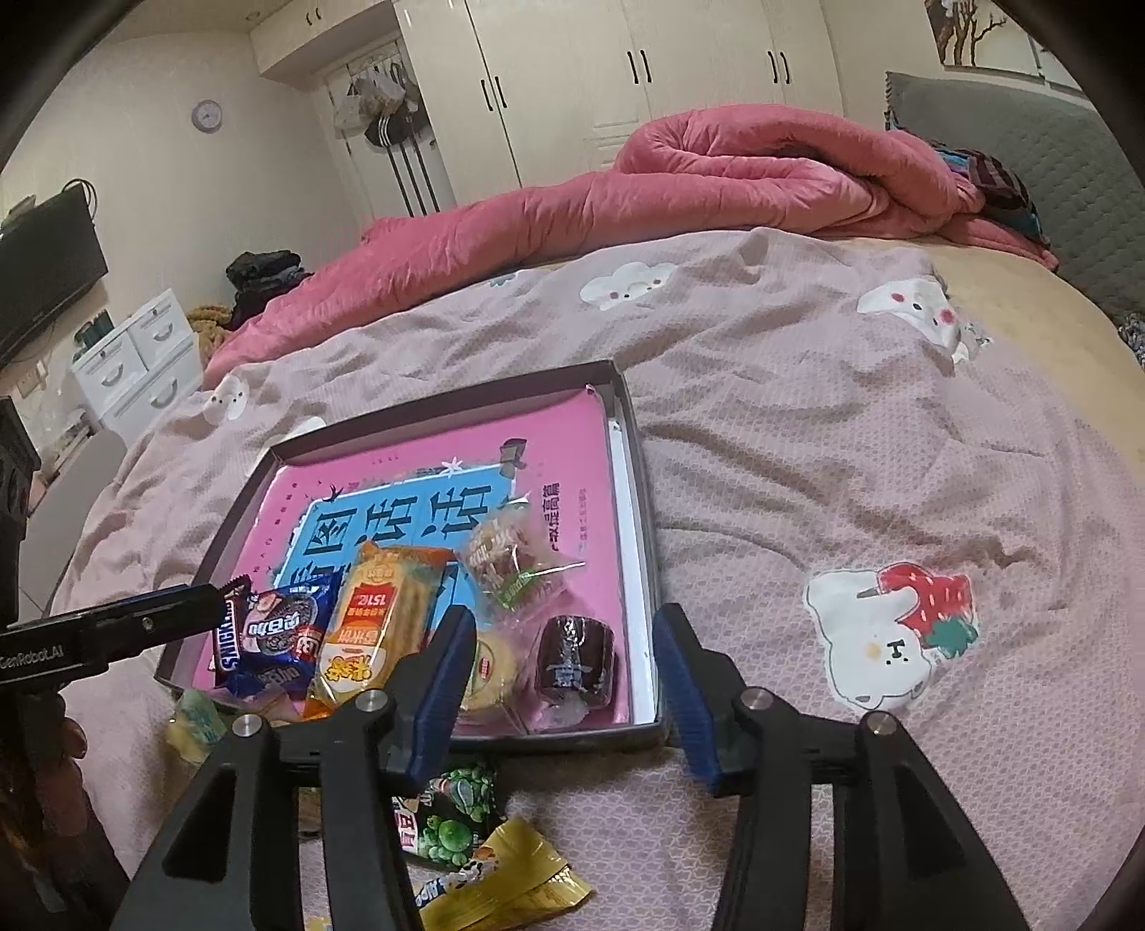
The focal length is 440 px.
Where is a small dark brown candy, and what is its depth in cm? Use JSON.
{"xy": [574, 651], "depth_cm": 14.8}
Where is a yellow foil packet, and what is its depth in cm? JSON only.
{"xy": [502, 874], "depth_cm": 10.3}
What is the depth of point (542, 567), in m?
0.176
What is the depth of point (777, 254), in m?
0.383
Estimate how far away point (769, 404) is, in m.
0.225
